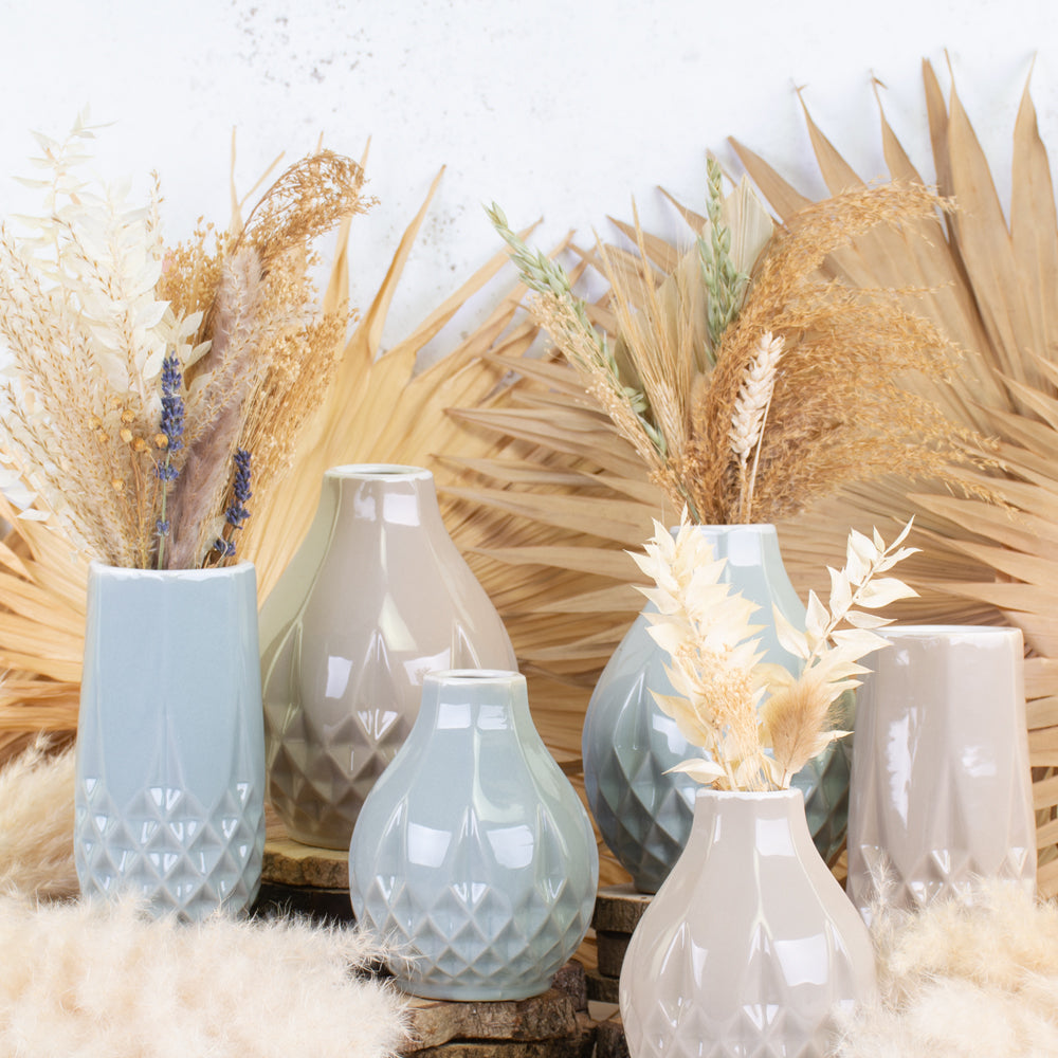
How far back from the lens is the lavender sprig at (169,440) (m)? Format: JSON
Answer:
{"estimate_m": 0.606}
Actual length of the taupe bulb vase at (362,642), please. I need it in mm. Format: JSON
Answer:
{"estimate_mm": 149}
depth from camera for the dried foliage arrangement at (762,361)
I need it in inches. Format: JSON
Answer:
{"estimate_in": 23.9}
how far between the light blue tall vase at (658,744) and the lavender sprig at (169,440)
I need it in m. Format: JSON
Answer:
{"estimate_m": 0.205}
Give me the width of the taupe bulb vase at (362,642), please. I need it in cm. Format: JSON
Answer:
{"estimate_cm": 9.7}
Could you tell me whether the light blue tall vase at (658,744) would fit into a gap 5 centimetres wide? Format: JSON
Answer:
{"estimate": false}
